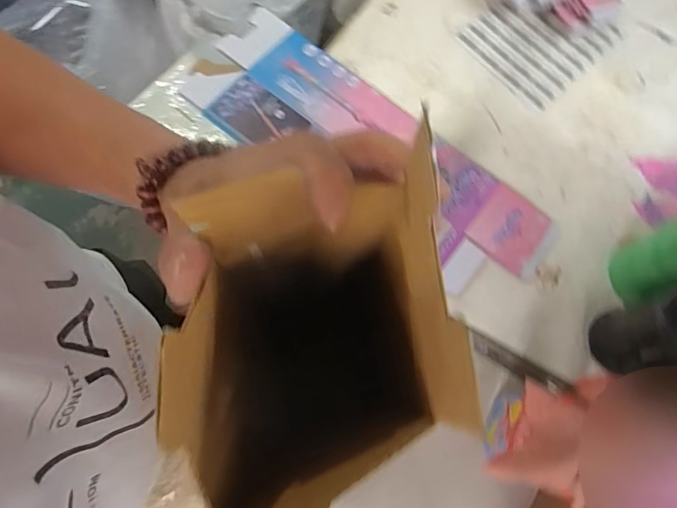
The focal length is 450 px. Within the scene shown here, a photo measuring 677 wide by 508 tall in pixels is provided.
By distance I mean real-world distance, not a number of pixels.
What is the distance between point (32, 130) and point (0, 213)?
0.168 feet

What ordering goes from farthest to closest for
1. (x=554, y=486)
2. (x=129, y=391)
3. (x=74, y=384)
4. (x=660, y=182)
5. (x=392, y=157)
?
(x=660, y=182) → (x=554, y=486) → (x=129, y=391) → (x=74, y=384) → (x=392, y=157)

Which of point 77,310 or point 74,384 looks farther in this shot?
point 77,310

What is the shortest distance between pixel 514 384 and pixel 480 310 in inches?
4.24

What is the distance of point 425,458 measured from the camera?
0.56 metres

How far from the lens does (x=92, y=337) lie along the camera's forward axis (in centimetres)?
31.6

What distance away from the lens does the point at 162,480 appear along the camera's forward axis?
54.7 centimetres

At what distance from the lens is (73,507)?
0.28 metres

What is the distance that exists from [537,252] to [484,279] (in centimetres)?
9.7

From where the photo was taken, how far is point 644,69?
2.513 ft

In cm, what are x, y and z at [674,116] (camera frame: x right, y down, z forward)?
(58.7, -24.0, 73.3)

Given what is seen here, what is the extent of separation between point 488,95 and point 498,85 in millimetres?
30

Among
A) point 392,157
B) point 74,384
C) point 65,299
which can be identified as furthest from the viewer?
point 65,299

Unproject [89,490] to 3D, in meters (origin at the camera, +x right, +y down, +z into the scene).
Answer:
(-0.158, 0.152, 0.305)

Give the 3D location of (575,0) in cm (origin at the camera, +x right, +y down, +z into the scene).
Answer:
(42.5, -45.3, 76.7)

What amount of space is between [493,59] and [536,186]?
0.24 metres

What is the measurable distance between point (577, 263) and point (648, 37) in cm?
49.2

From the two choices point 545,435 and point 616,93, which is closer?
point 545,435

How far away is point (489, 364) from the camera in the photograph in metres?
0.59

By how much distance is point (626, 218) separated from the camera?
66.7 centimetres

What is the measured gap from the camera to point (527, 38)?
0.76 meters

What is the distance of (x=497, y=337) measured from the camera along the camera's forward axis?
596mm

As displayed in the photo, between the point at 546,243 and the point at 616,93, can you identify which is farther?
the point at 616,93
